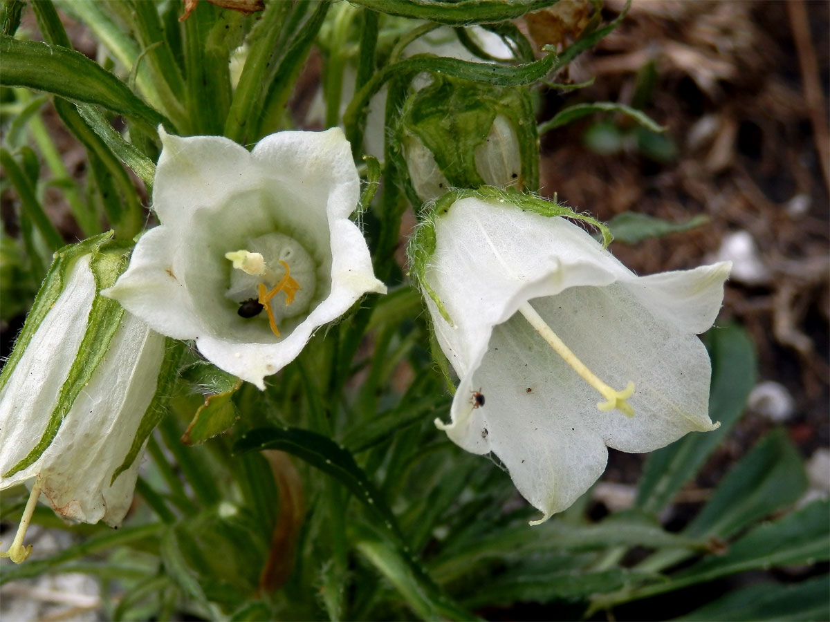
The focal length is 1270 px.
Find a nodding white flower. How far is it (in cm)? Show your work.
Location: (560, 343)
Edge pixels: (428, 220), (669, 442)
Span in the image = √((669 - 428)² + (442 - 220)²) = 328 px
True span ≈ 4.1 cm
Depth = focal length · true span / span in the image = 1270 · 4.1 / 328 = 15.9 cm
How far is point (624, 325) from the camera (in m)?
0.165
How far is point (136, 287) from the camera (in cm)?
14.4
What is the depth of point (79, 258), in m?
0.159
